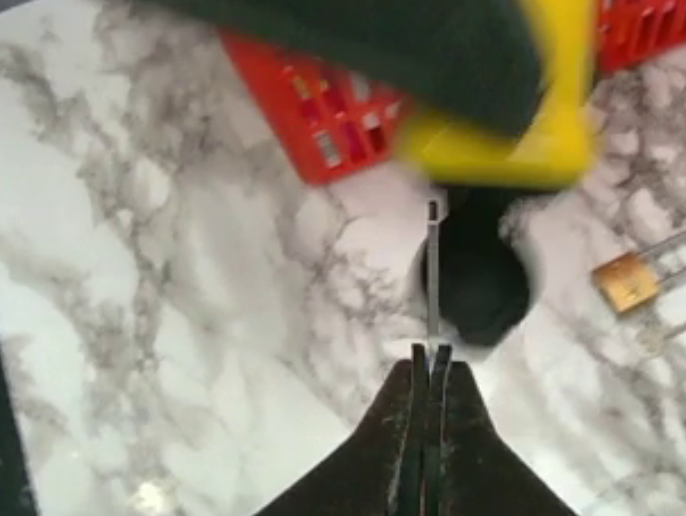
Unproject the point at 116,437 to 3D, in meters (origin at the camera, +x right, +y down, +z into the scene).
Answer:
(-0.118, 0.096, 0.494)

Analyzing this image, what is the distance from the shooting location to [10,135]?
62.7cm

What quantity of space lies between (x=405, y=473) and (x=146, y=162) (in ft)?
1.707

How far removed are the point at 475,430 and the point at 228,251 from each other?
44.2cm

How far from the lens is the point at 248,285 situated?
528mm

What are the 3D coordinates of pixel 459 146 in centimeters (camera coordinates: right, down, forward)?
(1.6, -1.5, 11.7)

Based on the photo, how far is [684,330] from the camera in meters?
0.459

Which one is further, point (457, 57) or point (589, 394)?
point (589, 394)

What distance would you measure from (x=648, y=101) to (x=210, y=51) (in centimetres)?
30.0

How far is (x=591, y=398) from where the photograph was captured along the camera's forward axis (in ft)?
1.479

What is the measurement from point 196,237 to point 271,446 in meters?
0.145

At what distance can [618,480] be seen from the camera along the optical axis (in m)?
0.426

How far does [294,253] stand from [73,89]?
21.7 cm

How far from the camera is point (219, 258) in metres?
0.543

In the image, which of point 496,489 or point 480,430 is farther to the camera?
point 480,430

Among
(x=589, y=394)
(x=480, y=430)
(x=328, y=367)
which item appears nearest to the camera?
(x=480, y=430)

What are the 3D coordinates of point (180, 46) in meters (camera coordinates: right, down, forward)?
(-0.111, -0.147, 0.644)

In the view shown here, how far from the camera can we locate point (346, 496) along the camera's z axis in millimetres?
91

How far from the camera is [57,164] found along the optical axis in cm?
60.6

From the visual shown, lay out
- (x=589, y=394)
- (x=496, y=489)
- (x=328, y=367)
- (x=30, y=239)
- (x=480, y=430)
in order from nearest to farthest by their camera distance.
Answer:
1. (x=496, y=489)
2. (x=480, y=430)
3. (x=589, y=394)
4. (x=328, y=367)
5. (x=30, y=239)

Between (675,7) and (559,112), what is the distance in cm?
45.2

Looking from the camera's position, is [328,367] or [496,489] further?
[328,367]

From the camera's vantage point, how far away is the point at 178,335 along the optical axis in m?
0.520
